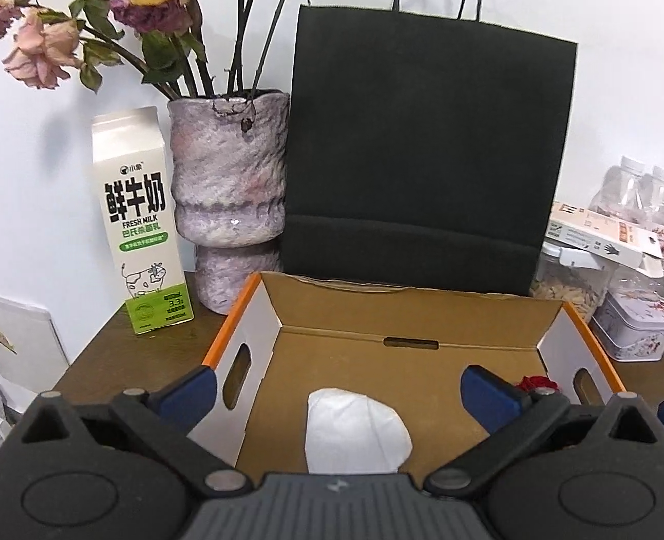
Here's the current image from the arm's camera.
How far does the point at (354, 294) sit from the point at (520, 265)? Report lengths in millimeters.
Around 166 mm, point to point.

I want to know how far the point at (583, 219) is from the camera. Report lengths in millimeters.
About 346 mm.

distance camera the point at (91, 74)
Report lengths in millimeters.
Roughly 254 mm from the viewpoint.

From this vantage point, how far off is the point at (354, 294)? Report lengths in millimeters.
Estimated at 369 mm.

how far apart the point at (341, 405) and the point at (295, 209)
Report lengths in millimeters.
Straight line: 182 mm.

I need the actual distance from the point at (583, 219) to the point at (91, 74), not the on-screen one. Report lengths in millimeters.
Just about 502 mm.

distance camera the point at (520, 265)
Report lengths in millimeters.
Its depth is about 342 mm.

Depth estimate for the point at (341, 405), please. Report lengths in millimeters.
Its depth is about 297 mm.

